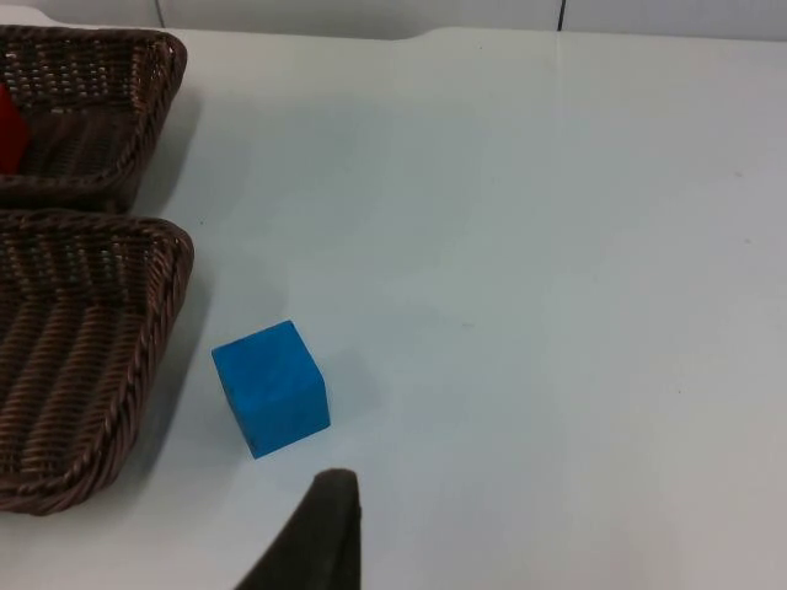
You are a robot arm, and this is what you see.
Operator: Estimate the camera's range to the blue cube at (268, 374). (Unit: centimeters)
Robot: 41.2
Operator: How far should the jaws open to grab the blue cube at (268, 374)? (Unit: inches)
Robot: 2.0
